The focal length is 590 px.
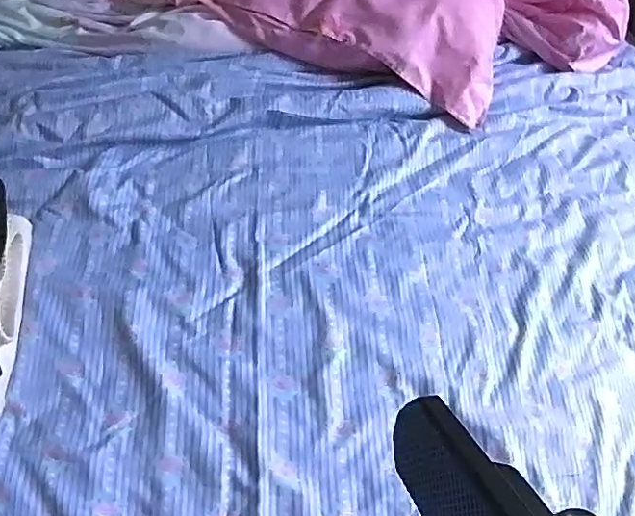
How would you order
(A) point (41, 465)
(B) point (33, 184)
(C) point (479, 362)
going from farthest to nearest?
(B) point (33, 184) → (C) point (479, 362) → (A) point (41, 465)

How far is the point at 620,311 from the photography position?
652 mm

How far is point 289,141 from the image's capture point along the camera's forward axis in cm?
75.6

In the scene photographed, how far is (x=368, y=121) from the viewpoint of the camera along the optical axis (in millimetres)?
799

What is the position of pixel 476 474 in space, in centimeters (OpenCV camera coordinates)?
(2.9, 3.6, 9.4)

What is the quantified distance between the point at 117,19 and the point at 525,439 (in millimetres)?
873

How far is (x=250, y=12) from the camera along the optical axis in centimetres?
84.1

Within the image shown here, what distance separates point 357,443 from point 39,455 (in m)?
0.29

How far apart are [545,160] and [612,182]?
113 mm

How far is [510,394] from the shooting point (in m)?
0.57

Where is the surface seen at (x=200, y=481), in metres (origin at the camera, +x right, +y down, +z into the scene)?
(-0.092, 0.194, 0.479)

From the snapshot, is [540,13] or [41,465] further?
[540,13]

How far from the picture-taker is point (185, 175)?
702 mm

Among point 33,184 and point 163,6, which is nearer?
point 33,184

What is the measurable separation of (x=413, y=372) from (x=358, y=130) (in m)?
0.36

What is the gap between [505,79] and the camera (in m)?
0.91

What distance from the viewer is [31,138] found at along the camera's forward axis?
0.70 metres

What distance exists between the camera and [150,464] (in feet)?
1.58

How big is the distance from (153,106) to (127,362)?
0.38 meters

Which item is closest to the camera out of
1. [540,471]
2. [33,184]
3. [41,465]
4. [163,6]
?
[41,465]

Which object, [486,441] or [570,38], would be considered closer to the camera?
[486,441]

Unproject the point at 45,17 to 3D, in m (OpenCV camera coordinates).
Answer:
(-0.456, -0.425, 0.890)

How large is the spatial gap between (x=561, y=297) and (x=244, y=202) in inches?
15.47
